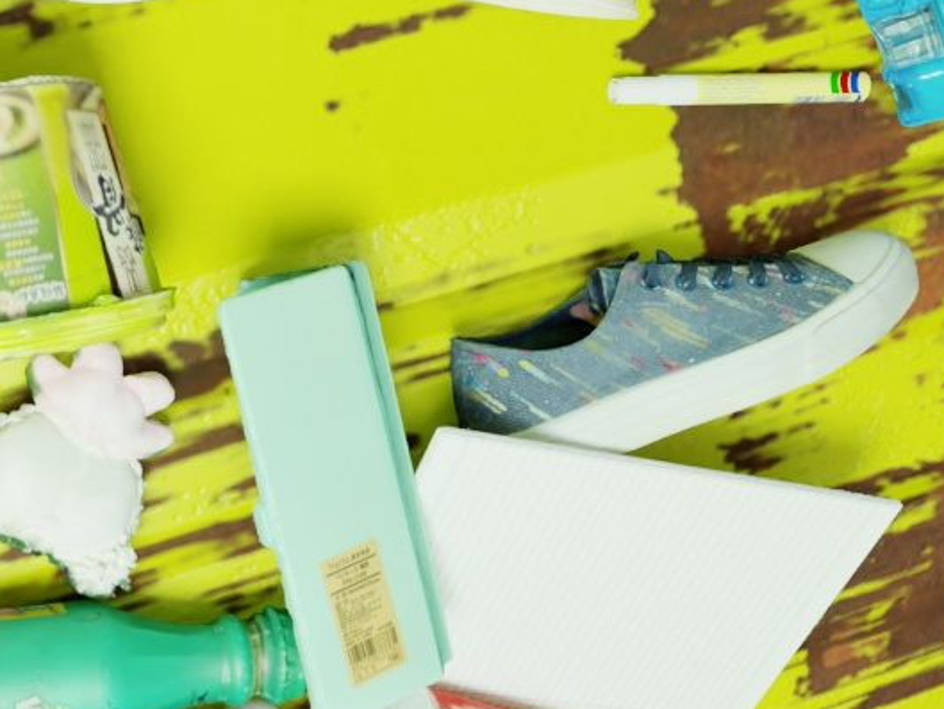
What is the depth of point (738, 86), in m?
0.762
